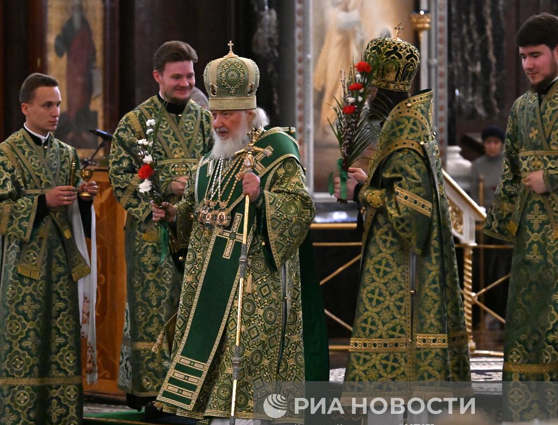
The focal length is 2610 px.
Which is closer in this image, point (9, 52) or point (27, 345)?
point (27, 345)

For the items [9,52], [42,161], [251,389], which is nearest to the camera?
[251,389]

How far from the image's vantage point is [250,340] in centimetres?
1086

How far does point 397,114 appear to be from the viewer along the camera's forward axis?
36.1ft

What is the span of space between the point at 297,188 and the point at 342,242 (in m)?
10.2

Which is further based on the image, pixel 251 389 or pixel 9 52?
pixel 9 52

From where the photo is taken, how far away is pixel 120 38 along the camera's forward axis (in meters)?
22.8

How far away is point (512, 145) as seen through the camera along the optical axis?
11.5m

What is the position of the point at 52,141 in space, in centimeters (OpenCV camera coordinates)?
(-113, -36, 1302)

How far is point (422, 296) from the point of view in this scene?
10.7 meters

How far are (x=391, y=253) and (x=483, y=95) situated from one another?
55.6ft

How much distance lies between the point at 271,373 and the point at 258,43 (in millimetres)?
11111

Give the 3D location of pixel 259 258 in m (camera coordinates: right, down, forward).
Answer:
(-0.08, 0.19, 11.03)

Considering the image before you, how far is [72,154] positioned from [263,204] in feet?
8.19

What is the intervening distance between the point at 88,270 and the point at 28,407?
0.80 m

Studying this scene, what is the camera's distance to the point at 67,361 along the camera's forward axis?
42.0 feet

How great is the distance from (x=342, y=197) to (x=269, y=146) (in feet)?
1.24

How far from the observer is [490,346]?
20.3m

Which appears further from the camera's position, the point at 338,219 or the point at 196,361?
the point at 338,219

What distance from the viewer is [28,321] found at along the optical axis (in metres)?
12.6

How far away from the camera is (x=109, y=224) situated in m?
15.3

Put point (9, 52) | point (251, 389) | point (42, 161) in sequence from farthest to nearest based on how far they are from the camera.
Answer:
point (9, 52) > point (42, 161) > point (251, 389)

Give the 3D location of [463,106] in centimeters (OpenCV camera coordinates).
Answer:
(193, -112, 2745)
